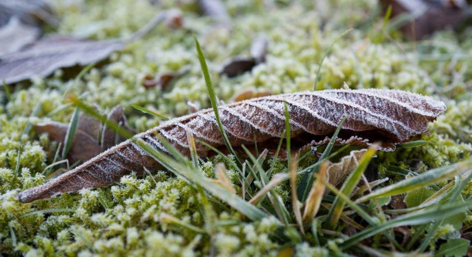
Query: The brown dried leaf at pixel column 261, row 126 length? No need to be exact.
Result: Around 12 cm
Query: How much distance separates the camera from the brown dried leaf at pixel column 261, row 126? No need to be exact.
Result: Around 13 cm
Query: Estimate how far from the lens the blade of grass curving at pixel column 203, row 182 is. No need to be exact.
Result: Around 11 cm
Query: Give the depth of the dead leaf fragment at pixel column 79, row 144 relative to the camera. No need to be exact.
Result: Around 15 cm
